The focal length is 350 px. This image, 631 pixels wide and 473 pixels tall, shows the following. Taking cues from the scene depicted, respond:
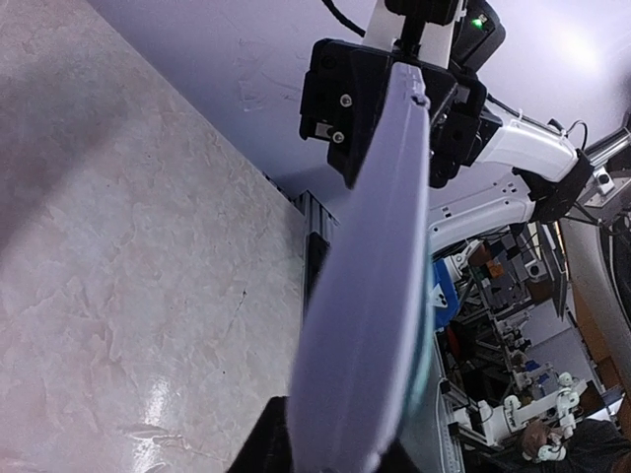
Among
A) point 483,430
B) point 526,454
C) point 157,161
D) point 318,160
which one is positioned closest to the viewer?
point 157,161

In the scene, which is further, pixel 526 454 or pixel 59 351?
pixel 526 454

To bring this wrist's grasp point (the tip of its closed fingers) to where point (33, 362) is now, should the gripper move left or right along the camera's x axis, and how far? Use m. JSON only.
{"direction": "left", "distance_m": 0.181}

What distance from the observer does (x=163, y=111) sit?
407 mm

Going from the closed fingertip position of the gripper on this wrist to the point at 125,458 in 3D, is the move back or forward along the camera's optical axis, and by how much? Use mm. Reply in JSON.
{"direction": "forward", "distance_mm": 83}

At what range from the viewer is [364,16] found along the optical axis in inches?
18.26

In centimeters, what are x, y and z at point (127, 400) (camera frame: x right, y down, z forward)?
(-13.5, 11.7, 20.5)

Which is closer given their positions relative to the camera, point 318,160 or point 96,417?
point 96,417

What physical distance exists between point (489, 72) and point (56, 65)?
25.33 inches

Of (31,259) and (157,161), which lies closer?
(31,259)

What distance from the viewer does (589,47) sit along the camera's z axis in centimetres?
45.0

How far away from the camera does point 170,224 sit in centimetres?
33.3

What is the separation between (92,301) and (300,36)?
1.552 feet

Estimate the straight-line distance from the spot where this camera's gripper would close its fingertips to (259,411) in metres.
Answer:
0.24

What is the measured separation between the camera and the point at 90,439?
165 millimetres

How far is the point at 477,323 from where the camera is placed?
10.656 feet

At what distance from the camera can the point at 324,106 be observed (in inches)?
7.25

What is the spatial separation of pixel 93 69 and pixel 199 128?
0.18m

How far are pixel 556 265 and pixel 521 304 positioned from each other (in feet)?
10.41

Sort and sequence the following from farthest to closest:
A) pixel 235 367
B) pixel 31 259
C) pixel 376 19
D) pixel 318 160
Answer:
pixel 318 160 → pixel 235 367 → pixel 31 259 → pixel 376 19

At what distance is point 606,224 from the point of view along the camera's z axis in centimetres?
50.7

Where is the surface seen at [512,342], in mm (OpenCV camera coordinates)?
(1983, 1067, 3047)

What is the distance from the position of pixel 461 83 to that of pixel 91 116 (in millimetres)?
342

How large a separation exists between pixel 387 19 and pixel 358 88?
0.168ft

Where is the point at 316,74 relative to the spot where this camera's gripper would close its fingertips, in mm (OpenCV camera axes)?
(-1, -139, 81)

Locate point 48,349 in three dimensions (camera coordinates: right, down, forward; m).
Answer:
(-0.176, 0.074, 0.174)

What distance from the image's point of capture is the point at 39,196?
21.4 cm
